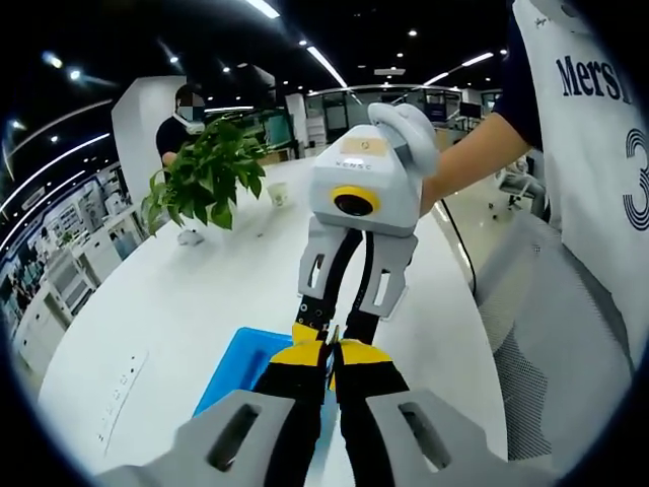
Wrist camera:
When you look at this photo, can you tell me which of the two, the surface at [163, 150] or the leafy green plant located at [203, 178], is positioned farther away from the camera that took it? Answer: surface at [163, 150]
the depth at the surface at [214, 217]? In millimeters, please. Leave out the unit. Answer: 481
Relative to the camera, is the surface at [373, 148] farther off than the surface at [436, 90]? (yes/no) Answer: No
